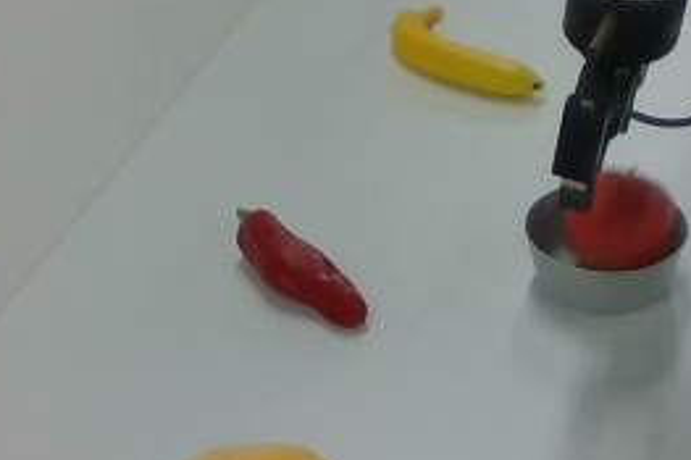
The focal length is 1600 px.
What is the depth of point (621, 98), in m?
1.041
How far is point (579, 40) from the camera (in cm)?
101.6
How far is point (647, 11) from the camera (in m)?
0.981
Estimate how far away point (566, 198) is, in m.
1.075
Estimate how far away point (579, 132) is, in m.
1.020
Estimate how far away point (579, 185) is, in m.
1.063
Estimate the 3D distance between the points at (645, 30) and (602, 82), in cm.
4.9
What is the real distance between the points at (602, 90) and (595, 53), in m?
0.024
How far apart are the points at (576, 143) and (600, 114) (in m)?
0.027
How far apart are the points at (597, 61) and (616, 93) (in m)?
0.028
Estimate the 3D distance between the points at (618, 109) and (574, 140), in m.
0.045
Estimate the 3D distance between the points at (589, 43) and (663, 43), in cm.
4.6
